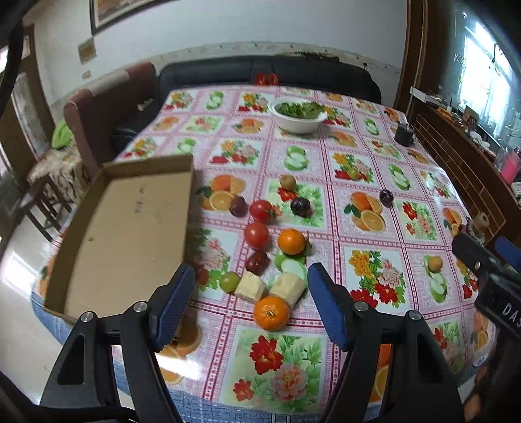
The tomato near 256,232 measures 3.0 cm across.
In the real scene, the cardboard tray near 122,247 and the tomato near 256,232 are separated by 19.2 cm, point to point.
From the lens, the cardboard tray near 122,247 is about 24.4 cm away.
